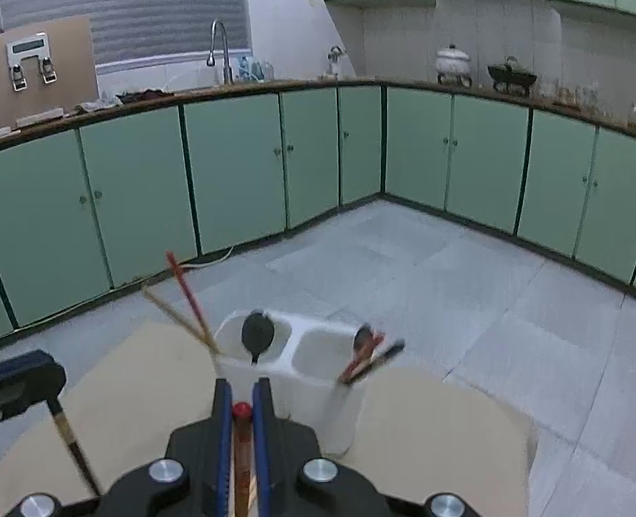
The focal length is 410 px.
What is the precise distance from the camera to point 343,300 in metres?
1.596

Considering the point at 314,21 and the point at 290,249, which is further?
the point at 314,21

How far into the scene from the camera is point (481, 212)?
86.65 inches

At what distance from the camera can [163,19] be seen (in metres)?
1.782

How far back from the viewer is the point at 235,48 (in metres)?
2.136

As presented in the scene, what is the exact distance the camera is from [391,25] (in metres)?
2.625

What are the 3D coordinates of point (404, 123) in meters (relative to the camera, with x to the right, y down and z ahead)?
(0.541, -0.807, 2.351)

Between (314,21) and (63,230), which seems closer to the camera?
(63,230)

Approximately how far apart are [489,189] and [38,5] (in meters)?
2.452

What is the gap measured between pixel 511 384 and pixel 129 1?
2319 mm

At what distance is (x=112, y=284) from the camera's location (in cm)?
151.9

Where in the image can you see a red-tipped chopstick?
(240, 496)

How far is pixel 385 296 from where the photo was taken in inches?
63.92

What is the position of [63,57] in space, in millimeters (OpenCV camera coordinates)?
(-955, -834, 1255)

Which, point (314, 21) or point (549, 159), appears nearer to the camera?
point (549, 159)

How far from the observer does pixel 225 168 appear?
1729mm

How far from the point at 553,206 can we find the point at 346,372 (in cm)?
198.9

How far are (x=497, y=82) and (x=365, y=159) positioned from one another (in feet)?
3.101
